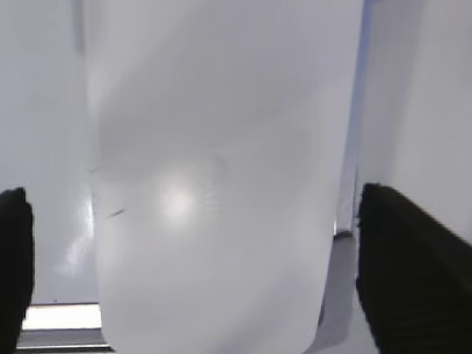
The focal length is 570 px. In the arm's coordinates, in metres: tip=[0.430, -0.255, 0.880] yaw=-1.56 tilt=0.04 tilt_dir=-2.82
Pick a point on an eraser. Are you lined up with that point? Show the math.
Eraser: pixel (219, 125)
Spot straight below the gripper: (190, 175)
Gap right in the image ≈ 0.007 m
Gap up in the image ≈ 0.013 m
Image right, in the arm's axes = (cos(yaw), sin(yaw)) = (cos(-1.56), sin(-1.56)) = (0.011, -1.000)
Image up, in the arm's axes = (-sin(yaw), cos(yaw)) = (1.000, 0.011)
Move = gap right × image right + gap up × image up = 0.007 × (0.011, -1.000) + 0.013 × (1.000, 0.011) = (0.013, -0.007) m
Goal = tip + move = (0.430, -0.255) + (0.013, -0.007) = (0.443, -0.262) m
Distance to move = √(0.013² + (-0.007)²) = 0.015 m
Lined up (within 0.02 m)? 0.015 < 0.02, so yes
